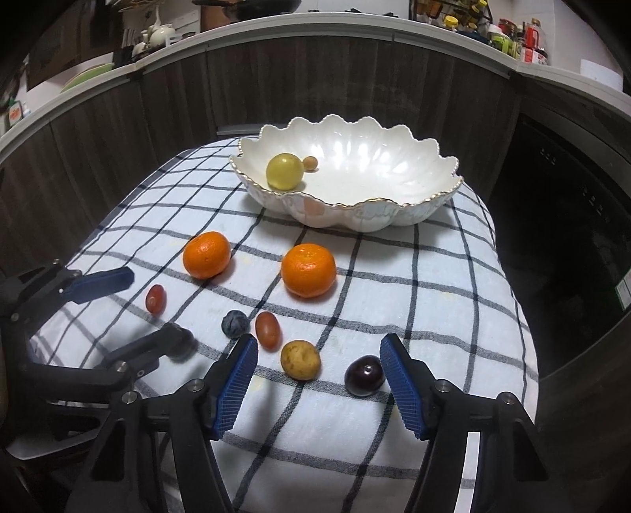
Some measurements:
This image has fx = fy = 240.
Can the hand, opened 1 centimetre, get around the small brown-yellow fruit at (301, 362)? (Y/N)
N
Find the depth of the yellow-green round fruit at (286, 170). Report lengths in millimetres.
272
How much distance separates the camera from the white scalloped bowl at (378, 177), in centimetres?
33.9
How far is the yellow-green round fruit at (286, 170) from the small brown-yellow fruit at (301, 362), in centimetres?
22.1
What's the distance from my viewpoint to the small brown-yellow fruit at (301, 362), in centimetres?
14.3
